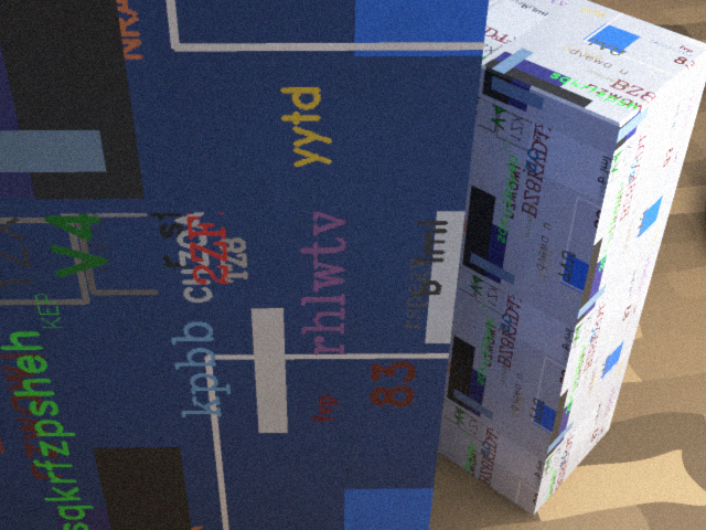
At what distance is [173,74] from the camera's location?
0.754 feet

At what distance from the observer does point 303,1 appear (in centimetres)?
21.9

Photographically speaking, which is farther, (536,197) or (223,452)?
(536,197)

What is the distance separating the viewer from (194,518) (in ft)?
1.110

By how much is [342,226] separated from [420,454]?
0.092 metres

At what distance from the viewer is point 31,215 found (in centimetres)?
25.4

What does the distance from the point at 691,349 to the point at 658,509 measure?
0.317 feet

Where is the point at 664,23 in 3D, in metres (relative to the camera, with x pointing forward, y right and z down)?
(0.733, 0.214, -0.165)

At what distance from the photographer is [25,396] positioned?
29.8 centimetres

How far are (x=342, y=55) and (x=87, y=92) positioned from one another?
0.186 ft

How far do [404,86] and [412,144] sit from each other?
1.6 cm

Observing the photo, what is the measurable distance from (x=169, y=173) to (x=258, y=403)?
8.4 centimetres

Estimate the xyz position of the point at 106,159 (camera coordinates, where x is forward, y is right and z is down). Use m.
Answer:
(0.244, -0.057, -0.024)

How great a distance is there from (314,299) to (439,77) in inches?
2.84

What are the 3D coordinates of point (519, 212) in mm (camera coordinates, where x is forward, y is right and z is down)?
(348, 54, -17)

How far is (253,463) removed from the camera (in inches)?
12.61

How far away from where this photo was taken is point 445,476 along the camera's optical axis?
44.3 cm

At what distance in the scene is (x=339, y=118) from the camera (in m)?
0.239

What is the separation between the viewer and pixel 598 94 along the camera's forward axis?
31.6 centimetres
